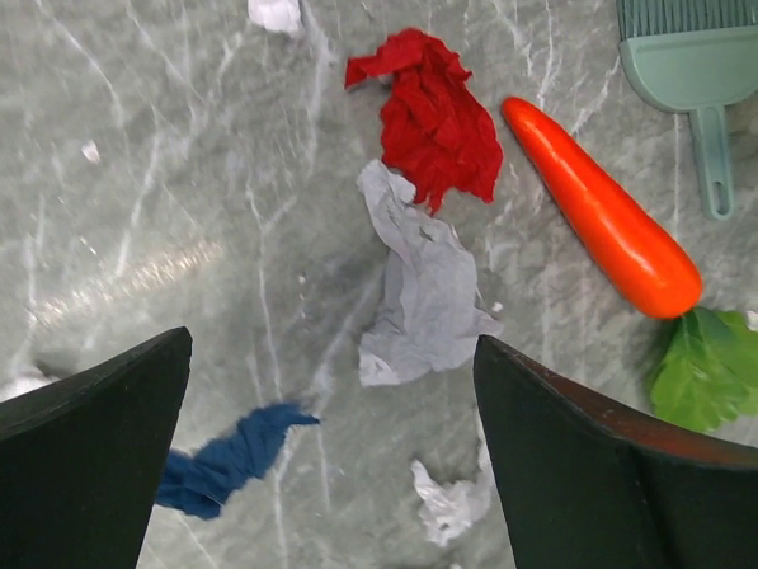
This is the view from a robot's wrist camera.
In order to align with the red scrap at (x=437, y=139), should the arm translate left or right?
right
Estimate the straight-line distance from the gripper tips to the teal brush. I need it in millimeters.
approx. 372 millimeters
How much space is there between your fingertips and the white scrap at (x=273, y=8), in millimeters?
approx. 207 millimeters
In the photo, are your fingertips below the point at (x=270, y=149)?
yes
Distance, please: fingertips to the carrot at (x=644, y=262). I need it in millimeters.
approx. 244 millimeters
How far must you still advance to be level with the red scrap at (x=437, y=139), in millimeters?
approx. 158 millimeters
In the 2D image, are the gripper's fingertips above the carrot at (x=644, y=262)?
no
